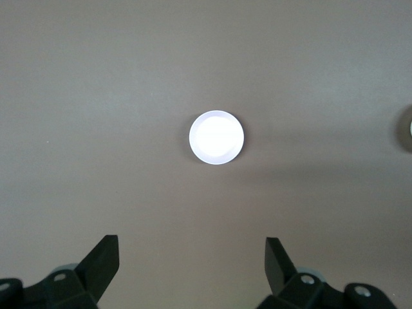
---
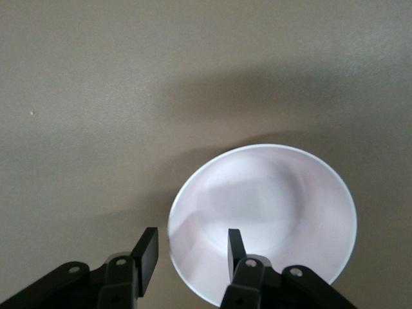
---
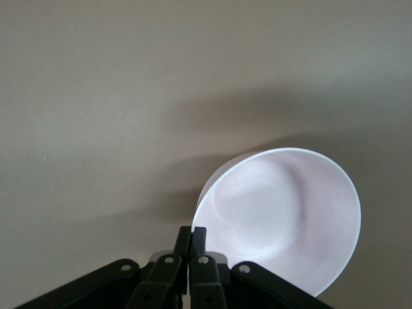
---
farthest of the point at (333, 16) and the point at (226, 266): The point at (333, 16).
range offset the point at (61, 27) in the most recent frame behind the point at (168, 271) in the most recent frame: 99 mm.
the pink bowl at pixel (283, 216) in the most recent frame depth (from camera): 218 mm.
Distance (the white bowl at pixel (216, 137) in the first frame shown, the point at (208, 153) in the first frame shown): 44 mm.
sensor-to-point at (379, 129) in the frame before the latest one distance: 186 mm.
